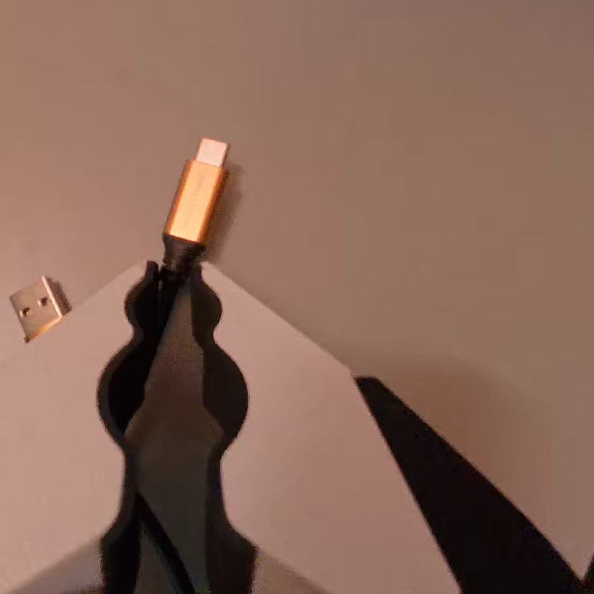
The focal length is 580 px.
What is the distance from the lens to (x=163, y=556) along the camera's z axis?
14.5 centimetres

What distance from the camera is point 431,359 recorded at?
0.558 ft

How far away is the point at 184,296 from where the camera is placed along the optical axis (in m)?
0.159

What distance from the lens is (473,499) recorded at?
8.1 centimetres

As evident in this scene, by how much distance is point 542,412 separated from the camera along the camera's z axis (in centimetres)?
17.4

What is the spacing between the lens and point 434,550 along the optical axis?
2.86 inches
